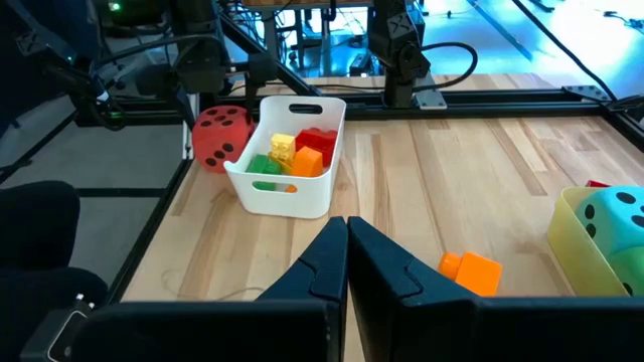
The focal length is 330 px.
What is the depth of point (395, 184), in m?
0.484
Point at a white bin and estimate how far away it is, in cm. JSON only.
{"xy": [305, 204], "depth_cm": 42.0}
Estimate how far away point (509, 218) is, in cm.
42.4
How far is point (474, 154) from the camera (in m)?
0.526
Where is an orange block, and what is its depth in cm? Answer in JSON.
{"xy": [473, 270], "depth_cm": 33.6}
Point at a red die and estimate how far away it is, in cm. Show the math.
Location: (222, 131)
Endpoints: (204, 166), (234, 106)
Apparent size = sqrt((234 - 204)^2 + (166 - 106)^2) = 67 px
Actual size: about 10.4 cm
Depth = focal length * actual size / apparent size = 330 * 10.4 / 67 = 51.2 cm
